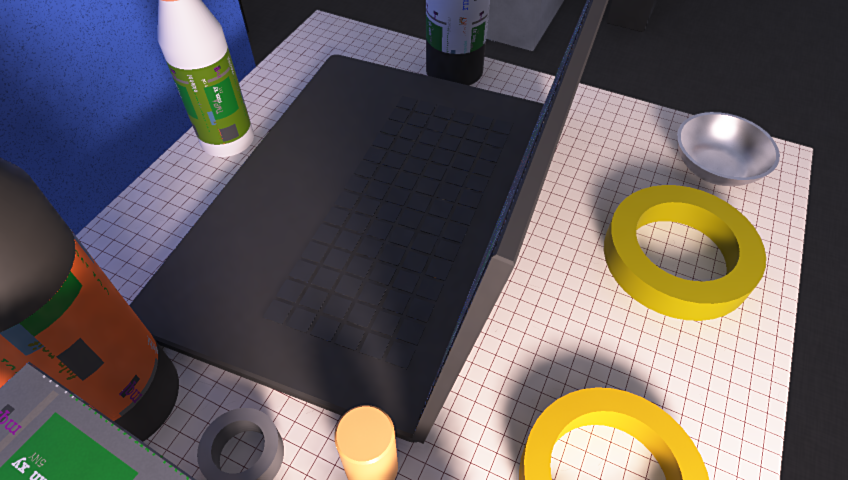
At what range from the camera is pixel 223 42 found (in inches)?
18.30

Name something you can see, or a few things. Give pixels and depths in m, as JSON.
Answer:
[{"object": "cylinder", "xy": [367, 444], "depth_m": 0.313}]

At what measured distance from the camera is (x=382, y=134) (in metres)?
0.532

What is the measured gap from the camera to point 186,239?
0.459 metres

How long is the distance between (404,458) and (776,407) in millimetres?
249

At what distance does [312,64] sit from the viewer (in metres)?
0.617

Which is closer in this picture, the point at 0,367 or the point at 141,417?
the point at 0,367

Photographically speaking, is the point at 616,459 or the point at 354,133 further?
the point at 354,133

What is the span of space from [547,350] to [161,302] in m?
0.280

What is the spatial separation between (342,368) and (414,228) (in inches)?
5.07

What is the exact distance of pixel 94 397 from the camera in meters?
0.318

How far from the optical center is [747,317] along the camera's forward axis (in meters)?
0.431

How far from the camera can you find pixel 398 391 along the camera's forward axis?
0.383m

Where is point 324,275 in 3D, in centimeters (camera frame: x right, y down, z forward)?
(-7.5, 2.7, 43.7)

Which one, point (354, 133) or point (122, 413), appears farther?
point (354, 133)

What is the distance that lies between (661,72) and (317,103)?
1681mm

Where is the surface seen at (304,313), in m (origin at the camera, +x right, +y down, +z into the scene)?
(-0.085, 0.053, 0.417)

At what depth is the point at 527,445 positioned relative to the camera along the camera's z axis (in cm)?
34.9
